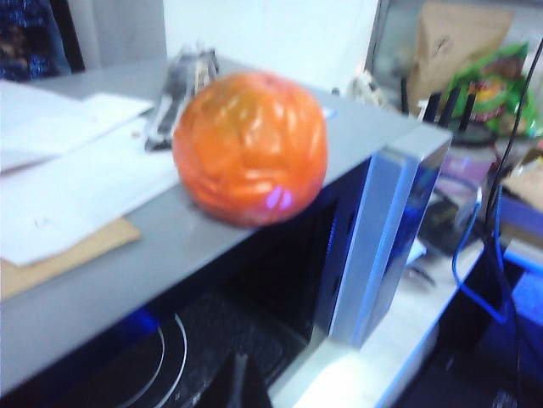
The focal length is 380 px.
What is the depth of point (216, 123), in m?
0.165
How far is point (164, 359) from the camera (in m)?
0.381
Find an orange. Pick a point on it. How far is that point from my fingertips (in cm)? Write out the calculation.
Where the fingertips would meet: at (241, 359), depth ≈ 9.5 cm
Orange: at (251, 146), depth ≈ 16.2 cm
Ahead = object depth - fingertip depth = 16.2 - 9.5 = 6.7 cm
Right of the fingertips ≈ -0.2 cm
Down from the fingertips ≈ -6.2 cm
Straight-line distance = sqrt(ahead^2 + right^2 + down^2) = sqrt(6.7^2 + (-0.2)^2 + (-6.2)^2) = 9.1 cm
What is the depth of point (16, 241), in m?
0.176
